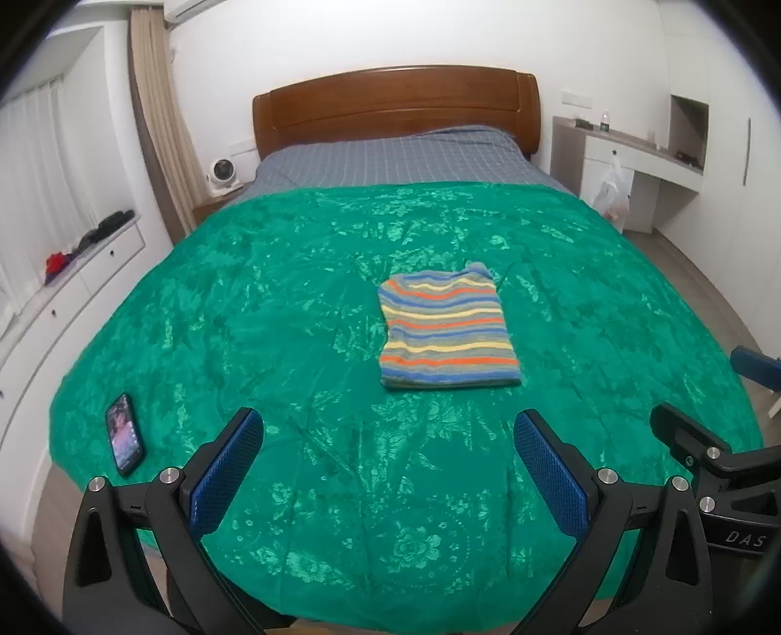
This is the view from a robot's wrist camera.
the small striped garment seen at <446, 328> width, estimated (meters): 0.178
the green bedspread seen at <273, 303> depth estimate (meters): 0.545
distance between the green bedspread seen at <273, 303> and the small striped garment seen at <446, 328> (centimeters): 32.7
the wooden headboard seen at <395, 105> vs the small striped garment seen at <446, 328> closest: small striped garment
